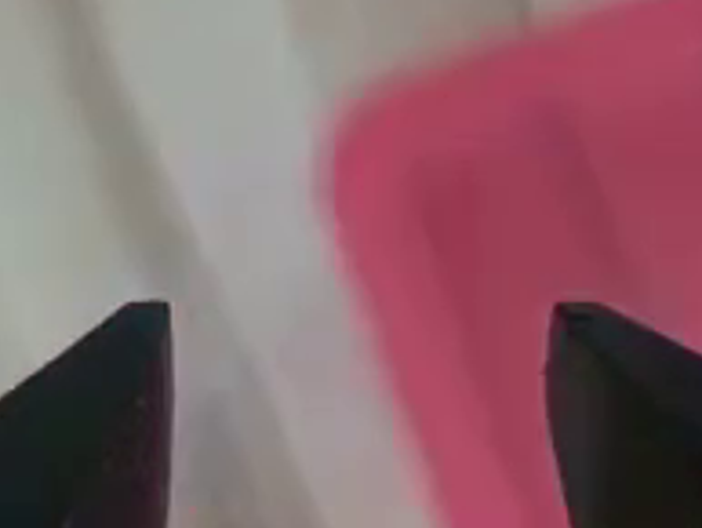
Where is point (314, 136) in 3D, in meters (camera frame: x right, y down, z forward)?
(-0.009, -0.031, 0.289)

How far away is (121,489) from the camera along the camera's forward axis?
82 millimetres

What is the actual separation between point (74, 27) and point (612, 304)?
149 mm

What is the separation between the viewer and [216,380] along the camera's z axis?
0.962 feet

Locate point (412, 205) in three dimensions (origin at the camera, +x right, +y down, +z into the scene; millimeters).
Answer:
(14, -14, 287)

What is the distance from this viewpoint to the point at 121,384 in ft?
0.289

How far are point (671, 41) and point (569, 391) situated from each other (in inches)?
7.33

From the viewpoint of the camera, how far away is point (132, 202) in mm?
295

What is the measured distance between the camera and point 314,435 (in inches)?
11.45

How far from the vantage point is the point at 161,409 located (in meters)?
0.094

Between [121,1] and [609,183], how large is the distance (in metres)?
0.128

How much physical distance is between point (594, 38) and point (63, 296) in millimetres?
144

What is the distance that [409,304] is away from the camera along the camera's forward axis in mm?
288

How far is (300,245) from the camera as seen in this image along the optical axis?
290 mm

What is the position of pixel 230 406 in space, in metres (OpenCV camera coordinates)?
(-0.030, 0.034, 0.293)

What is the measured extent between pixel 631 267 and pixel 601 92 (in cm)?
4.1

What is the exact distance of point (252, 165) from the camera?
0.291 meters
